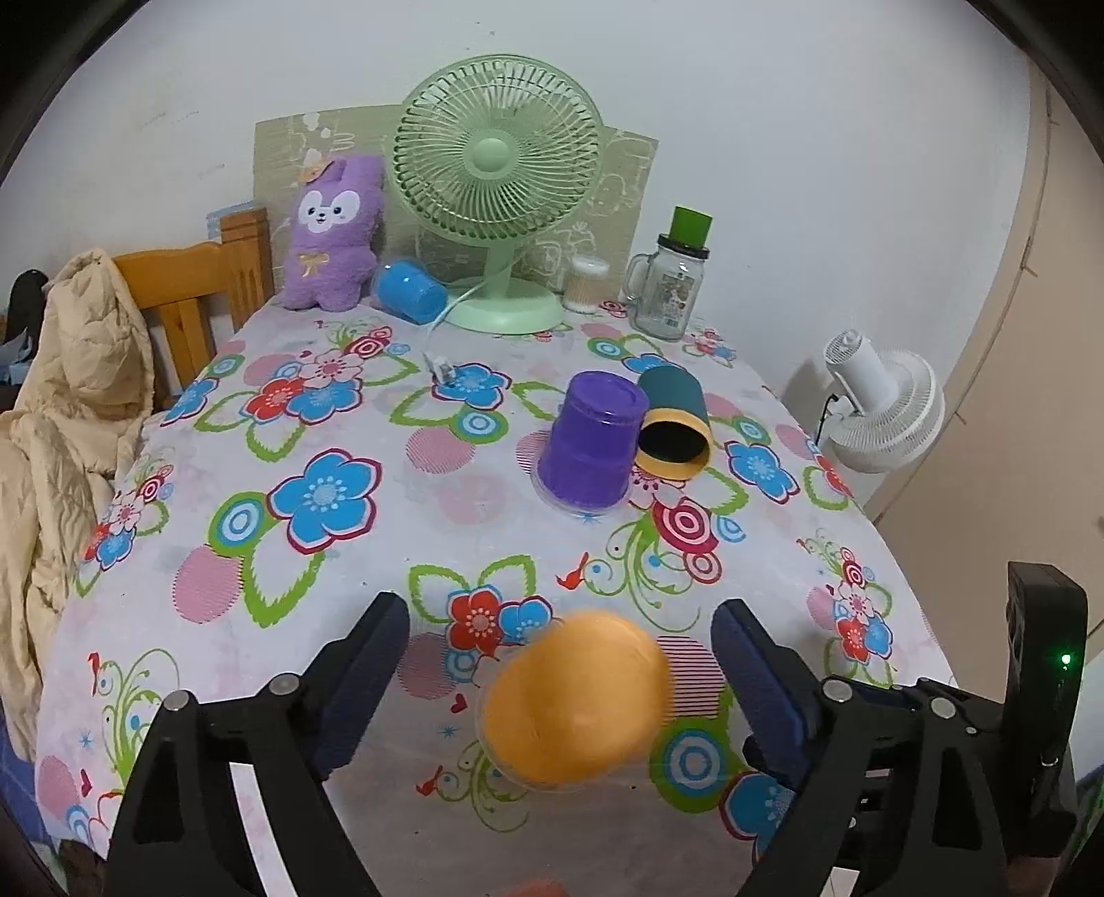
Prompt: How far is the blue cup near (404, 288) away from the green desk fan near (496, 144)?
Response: 20.8 cm.

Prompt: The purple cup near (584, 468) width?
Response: 5.7 cm.

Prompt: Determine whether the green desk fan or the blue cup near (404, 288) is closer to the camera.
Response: The green desk fan.

